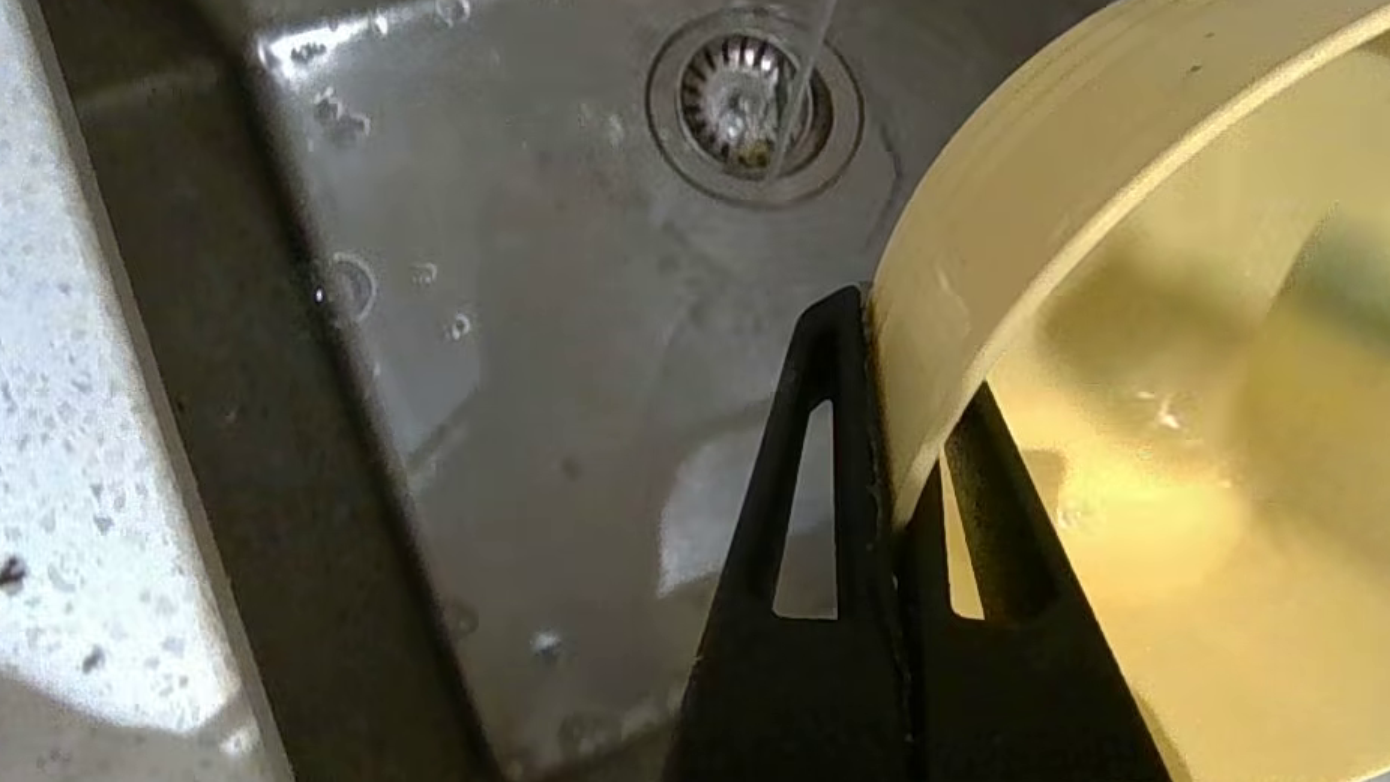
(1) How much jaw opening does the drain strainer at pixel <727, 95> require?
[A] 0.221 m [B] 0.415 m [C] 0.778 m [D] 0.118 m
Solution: D
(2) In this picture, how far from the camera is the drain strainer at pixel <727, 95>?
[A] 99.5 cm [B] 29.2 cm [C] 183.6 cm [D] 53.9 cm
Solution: D
